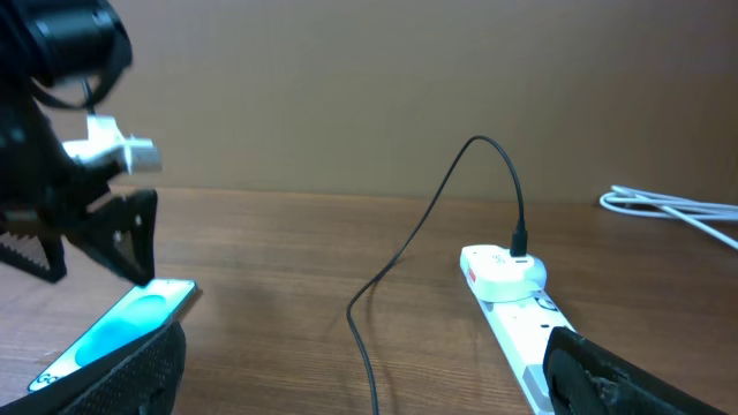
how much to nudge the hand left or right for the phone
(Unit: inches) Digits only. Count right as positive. -9
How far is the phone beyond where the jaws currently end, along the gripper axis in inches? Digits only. 9
